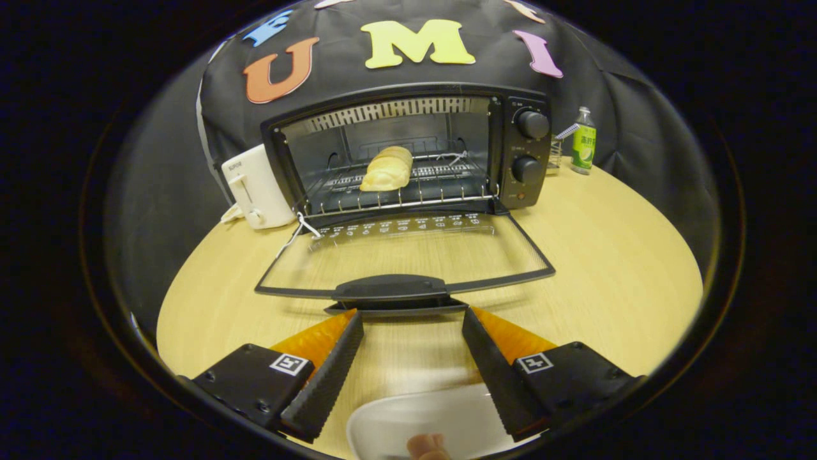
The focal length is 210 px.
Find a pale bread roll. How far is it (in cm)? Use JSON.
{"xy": [386, 169], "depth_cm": 19.0}
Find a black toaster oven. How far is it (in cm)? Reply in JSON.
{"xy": [523, 150], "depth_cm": 18.6}
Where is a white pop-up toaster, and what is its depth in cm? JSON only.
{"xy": [256, 186], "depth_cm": 23.6}
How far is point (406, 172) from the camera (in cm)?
20.1
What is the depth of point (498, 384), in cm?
6.8
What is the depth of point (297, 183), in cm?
21.7
